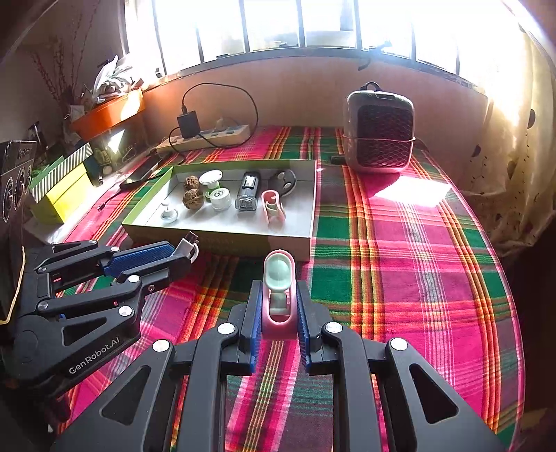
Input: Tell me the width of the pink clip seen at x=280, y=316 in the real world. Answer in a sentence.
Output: It's about 0.7 inches across.
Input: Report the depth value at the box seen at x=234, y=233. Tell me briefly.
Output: Roughly 7.6 inches.
